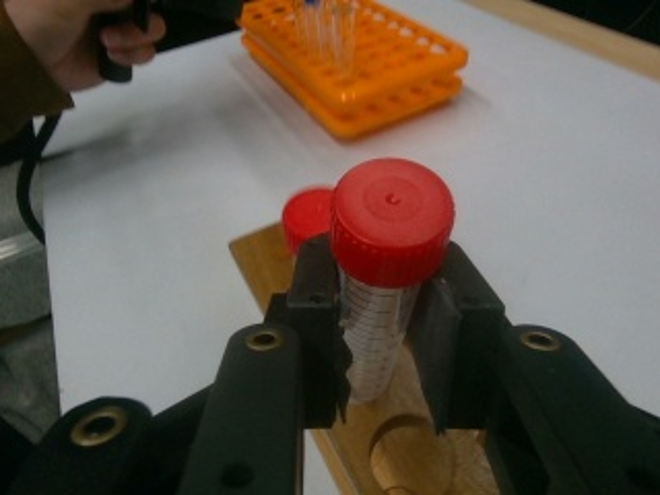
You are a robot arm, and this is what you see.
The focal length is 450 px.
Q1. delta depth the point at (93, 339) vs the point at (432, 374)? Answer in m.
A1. Estimated 0.177 m.

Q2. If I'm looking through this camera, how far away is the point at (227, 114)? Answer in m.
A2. Maybe 0.418 m.

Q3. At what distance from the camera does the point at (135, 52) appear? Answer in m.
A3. The camera is 0.327 m from the point at (135, 52).

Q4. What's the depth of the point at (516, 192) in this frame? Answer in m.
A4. Roughly 0.307 m.

